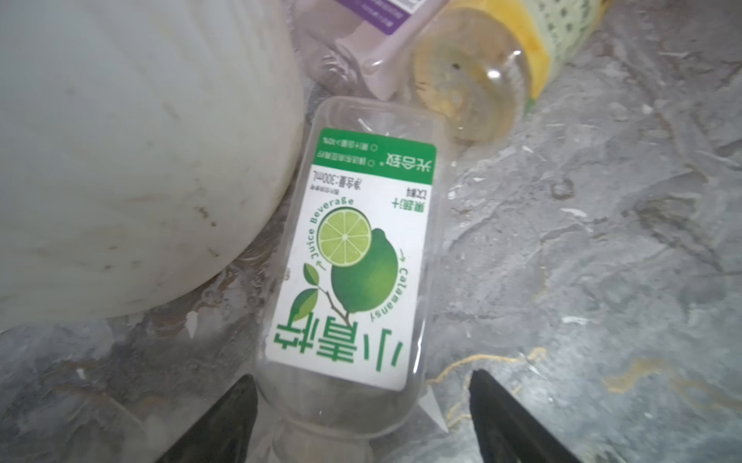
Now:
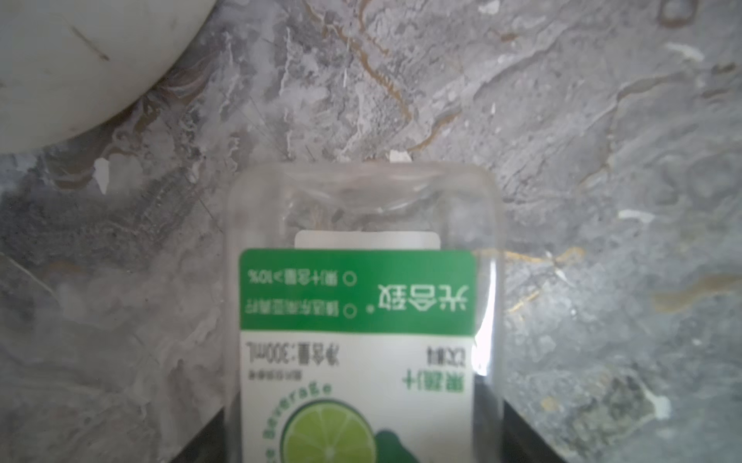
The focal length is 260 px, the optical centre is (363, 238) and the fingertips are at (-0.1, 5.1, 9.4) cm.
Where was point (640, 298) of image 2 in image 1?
[596, 382]
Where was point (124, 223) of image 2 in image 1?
[205, 359]
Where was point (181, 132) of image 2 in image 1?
[252, 288]
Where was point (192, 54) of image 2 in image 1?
[261, 236]
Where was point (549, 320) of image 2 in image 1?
[534, 408]
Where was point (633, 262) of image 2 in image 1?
[583, 354]
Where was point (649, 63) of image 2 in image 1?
[554, 220]
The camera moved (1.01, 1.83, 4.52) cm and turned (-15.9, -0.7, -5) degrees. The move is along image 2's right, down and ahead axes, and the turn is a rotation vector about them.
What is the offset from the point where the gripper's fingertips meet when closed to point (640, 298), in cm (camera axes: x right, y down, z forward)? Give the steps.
In image 1: (596, 382)
Lens distortion: small
Without the rotation = (596, 382) rotated by (15.9, 0.7, 5) degrees = (566, 316)
Disparity in x = 566 - 640 = -74 px
Pixels from centre = 566 - 363 = 203 px
Depth = (focal length × move right - pixels from centre × move ahead) / disparity = (260 × 1.01 - 203 × 4.52) / (-74) = (262.6 - 917.56) / (-74) = -654.96 / (-74) = 8.9 cm
Right of the camera ≈ 9.6 cm
Down from the camera ≈ 1.9 cm
Offset = (right, down, depth) - fingertips = (9.6, 1.9, 8.9) - (-0.1, 5.1, 9.4) = (9.7, -3.2, -0.5) cm
Between the fingers? no
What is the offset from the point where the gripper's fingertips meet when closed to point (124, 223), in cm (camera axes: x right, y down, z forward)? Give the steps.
In image 1: (205, 359)
Lens distortion: small
Without the rotation = (205, 359) rotated by (15.9, 0.7, 5) degrees = (215, 267)
Disparity in x = 215 - 124 = 91 px
Pixels from centre = 215 - 363 = -148 px
Depth = (focal length × move right - pixels from centre × move ahead) / disparity = (260 × 1.01 - (-148) × 4.52) / 91 = (262.6 - (-668.96)) / 91 = 931.56 / 91 = 10.2 cm
Right of the camera = (x - centre x) × depth / focal length = (124 - 363) × 10.2 / 260 = -9.4 cm
Down from the camera = (y - centre y) × depth / focal length = (223 - 238) × 10.2 / 260 = -0.6 cm
Offset = (right, down, depth) - fingertips = (-9.4, -0.6, 10.2) - (-0.1, 5.1, 9.4) = (-9.3, -5.7, 0.8) cm
Between the fingers? no
